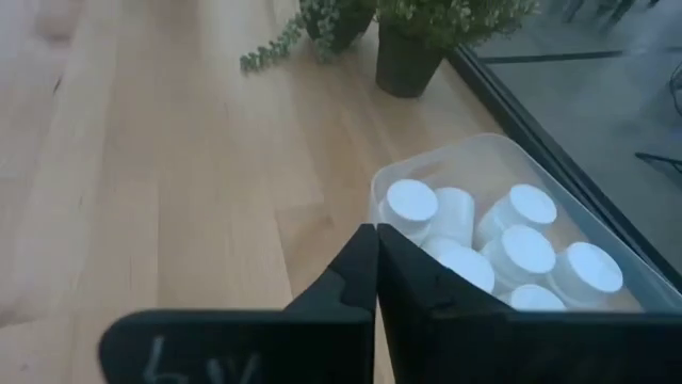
**Question:** Please compute the straight-line distance between the point at (x=552, y=80) and the trailing sprig near (x=271, y=48). I need it in millimeters. No need to be exact.
**Answer:** 2360 mm

**Question:** The bottles near (x=501, y=251) — depth, in millimeters? No need to be exact.
**Answer:** 231 mm

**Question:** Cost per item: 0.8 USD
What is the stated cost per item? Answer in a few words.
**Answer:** 0.8 USD

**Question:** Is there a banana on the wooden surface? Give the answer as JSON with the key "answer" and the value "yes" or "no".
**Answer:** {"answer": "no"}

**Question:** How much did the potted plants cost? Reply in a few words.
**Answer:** Can't tell from the photo.

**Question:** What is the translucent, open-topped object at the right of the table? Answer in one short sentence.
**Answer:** It is a clear plastic bin.

**Question:** What depth does the camera see the trailing sprig near (x=271, y=48) at, in millimeters? No need to be exact.
**Answer:** 434 mm

